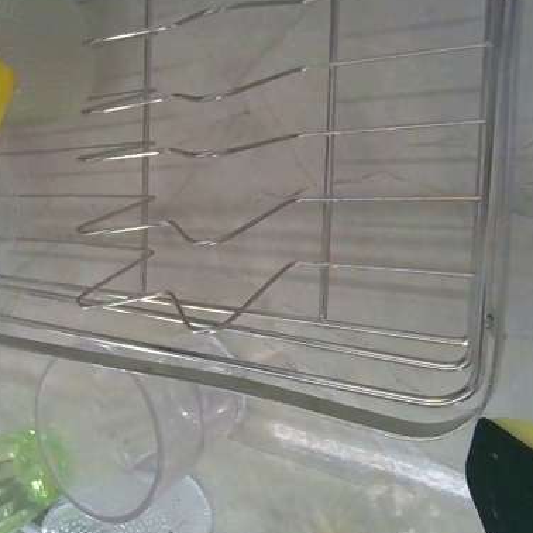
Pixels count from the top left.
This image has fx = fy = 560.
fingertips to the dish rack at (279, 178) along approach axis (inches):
8.3
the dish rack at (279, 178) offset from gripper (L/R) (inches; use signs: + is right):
1.8
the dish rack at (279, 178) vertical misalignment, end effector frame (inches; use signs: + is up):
-1.1
